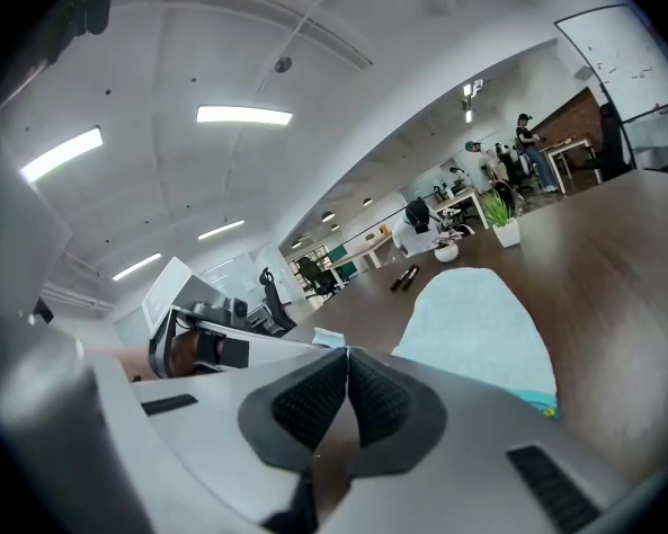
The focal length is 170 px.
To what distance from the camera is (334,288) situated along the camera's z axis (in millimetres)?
3306

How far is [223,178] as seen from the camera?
308.3cm

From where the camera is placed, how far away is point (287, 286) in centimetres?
560.1

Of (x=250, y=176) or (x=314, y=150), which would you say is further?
(x=250, y=176)

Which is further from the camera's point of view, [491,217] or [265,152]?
[265,152]

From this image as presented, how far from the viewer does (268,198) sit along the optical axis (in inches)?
186.69

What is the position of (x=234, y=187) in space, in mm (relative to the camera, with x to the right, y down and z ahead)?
(-2378, -1867, 3571)

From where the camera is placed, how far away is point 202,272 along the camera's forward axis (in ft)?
13.478

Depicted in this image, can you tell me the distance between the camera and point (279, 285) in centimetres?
554.8

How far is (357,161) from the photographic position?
2666 millimetres

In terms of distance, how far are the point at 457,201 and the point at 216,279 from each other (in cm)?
573.6

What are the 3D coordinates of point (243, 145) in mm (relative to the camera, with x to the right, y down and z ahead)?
(-1722, -2243, 2619)

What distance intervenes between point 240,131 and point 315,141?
142.6cm

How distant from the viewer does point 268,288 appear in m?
1.826

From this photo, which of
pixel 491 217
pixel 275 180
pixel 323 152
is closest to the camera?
pixel 491 217

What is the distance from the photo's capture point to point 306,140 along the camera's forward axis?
3.052 metres

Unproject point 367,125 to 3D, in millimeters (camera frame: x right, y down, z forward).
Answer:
(507, -2305, 2257)

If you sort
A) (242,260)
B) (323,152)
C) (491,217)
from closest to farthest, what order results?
(491,217)
(323,152)
(242,260)

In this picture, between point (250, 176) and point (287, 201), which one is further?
point (287, 201)

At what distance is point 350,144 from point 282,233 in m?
3.292

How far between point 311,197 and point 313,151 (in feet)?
3.278

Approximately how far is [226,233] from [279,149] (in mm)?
3071

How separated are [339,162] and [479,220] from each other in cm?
303.8
